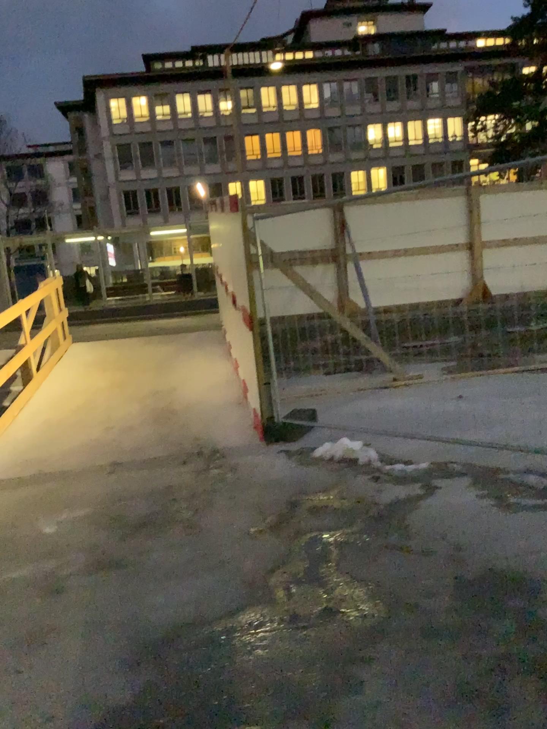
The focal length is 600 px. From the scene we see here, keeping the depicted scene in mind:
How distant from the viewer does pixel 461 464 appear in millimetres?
4227

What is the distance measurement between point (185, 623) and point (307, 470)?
6.48 feet

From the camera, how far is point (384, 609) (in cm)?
260

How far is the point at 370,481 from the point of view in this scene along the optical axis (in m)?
4.13

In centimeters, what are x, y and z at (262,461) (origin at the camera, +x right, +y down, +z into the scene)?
(-8, 83, 475)

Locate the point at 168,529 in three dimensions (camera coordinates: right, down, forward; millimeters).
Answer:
(-634, 1054, 3670)

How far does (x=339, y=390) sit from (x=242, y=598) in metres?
2.42

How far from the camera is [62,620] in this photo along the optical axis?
2.76 meters

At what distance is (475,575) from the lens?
9.14 ft

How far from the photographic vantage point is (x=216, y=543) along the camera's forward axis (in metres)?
3.42

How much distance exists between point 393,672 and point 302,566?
90 cm

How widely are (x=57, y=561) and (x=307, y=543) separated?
1409mm

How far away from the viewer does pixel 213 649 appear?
2457 millimetres

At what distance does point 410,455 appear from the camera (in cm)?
450

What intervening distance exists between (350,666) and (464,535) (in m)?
1.19

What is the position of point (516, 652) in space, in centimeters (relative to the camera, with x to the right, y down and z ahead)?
(90, 109, 222)

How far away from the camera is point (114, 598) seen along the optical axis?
9.57 ft
